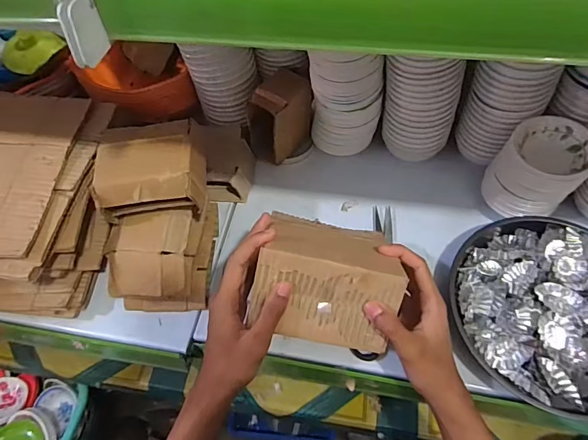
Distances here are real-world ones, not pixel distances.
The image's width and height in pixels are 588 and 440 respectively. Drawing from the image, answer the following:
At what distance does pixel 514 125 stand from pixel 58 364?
0.69 meters

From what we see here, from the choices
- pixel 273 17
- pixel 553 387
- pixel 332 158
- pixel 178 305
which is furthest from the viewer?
pixel 332 158

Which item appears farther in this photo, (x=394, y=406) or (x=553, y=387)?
(x=394, y=406)

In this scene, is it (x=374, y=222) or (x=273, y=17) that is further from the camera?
(x=374, y=222)

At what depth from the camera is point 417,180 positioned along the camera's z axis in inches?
23.07

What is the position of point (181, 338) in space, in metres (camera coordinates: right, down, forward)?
(-0.129, 0.136, 0.476)

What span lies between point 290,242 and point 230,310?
80mm

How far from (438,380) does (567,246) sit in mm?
214

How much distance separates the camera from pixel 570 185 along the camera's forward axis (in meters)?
0.46

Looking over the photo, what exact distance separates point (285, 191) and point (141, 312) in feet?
0.81

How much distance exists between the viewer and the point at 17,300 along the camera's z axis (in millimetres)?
472

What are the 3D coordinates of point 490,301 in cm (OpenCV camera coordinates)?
(21.1, 8.8, 44.6)

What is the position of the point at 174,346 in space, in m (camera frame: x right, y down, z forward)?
(-0.137, 0.145, 0.474)

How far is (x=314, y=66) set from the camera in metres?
0.50

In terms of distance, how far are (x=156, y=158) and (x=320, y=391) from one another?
370mm

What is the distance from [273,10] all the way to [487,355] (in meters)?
0.39

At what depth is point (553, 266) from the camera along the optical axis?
44.8 cm

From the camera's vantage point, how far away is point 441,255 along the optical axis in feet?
1.67

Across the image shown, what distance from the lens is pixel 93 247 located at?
1.600 ft

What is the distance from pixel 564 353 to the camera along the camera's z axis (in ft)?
1.32

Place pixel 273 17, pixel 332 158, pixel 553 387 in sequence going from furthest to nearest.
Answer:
pixel 332 158
pixel 553 387
pixel 273 17

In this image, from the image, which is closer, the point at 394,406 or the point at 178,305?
the point at 178,305

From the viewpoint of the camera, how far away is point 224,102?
1.869ft
